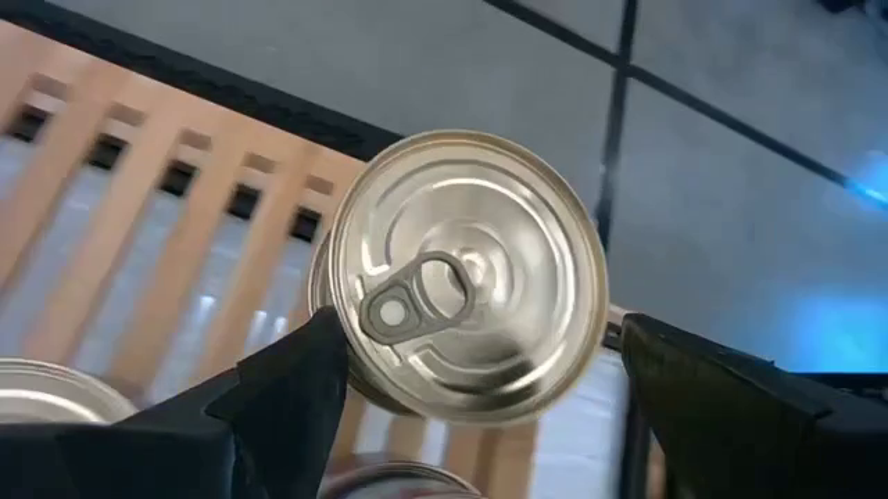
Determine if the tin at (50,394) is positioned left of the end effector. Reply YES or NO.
YES

